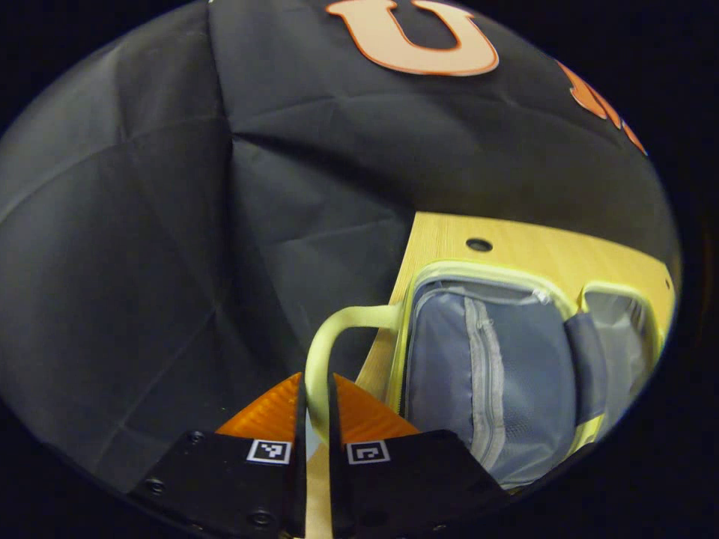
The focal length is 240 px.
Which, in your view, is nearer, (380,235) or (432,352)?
(432,352)

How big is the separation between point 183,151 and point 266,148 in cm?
21.6

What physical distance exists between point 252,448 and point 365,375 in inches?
7.60

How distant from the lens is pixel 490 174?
0.46 meters

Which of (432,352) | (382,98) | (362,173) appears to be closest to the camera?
(432,352)

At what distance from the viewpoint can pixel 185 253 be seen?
392 millimetres

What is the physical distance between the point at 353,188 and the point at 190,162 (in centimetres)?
40.8

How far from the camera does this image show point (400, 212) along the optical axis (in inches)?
25.21

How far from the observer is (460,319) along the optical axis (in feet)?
0.87

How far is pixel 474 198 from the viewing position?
1.736 ft

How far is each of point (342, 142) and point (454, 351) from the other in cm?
52.0

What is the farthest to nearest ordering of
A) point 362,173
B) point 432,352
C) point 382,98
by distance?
point 362,173 > point 382,98 > point 432,352

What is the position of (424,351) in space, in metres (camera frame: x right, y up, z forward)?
(0.072, -0.097, 0.237)

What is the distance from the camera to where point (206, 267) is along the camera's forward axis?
449 millimetres

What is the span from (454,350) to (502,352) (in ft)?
0.19

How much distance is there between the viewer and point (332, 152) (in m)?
0.51

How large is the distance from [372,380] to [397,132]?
0.52m

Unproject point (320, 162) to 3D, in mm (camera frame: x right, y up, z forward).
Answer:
(-88, 305, 541)

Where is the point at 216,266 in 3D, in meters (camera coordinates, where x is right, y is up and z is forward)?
(-0.327, 0.008, 0.483)

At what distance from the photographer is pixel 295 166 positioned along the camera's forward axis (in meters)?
0.55

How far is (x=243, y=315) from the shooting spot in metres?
0.57

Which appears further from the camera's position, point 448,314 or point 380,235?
point 380,235

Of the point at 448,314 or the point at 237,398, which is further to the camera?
the point at 237,398
